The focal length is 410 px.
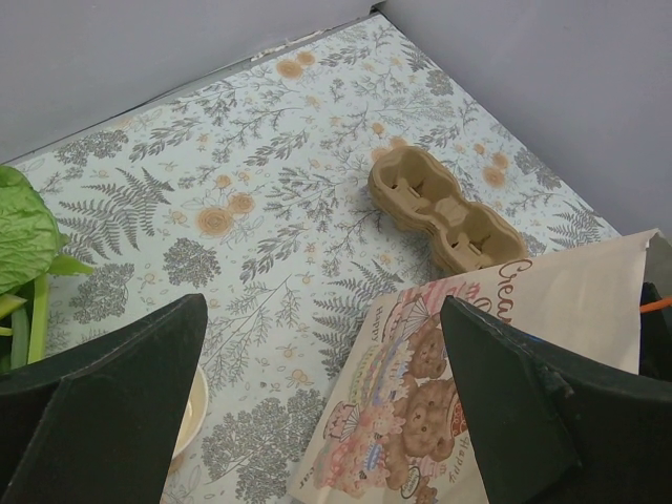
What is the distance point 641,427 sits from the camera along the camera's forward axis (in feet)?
0.183

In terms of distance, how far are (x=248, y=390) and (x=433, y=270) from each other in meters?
0.273

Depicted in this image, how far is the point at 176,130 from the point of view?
1.729 feet

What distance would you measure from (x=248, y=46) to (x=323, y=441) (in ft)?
1.810

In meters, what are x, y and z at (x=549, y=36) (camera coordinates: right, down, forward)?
(0.337, -0.333, 0.617)

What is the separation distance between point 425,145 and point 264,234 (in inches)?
11.83

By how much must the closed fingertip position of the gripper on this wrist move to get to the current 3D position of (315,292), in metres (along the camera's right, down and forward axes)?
(-0.013, 0.024, 0.329)

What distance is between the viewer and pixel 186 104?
54.9 centimetres

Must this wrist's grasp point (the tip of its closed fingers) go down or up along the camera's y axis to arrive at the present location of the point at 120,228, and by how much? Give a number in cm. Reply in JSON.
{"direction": "up", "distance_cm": 4.8}

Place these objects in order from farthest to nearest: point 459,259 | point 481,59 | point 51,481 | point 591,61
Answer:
point 481,59 > point 591,61 > point 459,259 > point 51,481

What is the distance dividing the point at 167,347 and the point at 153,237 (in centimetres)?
37.7

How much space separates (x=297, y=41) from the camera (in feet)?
2.185

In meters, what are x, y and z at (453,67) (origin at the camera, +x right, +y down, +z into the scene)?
(0.229, -0.344, 0.749)

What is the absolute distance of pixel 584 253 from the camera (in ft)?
0.837

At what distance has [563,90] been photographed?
2.107ft

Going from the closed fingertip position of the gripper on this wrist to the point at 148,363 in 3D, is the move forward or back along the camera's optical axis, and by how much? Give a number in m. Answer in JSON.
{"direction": "back", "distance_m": 0.047}

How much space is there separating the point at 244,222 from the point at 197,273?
3.33 inches

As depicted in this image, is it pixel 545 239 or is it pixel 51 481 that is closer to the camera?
pixel 51 481

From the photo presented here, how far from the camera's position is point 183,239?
1.525 feet

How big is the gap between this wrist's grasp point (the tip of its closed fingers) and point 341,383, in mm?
272

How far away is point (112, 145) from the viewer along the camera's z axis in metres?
0.494

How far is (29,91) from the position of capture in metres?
0.432

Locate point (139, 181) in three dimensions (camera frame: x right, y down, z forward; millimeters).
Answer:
(-222, -88, 482)

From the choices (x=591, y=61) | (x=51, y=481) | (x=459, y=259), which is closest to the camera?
(x=51, y=481)

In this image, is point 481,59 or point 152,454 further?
point 481,59

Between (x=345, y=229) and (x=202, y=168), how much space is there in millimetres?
195
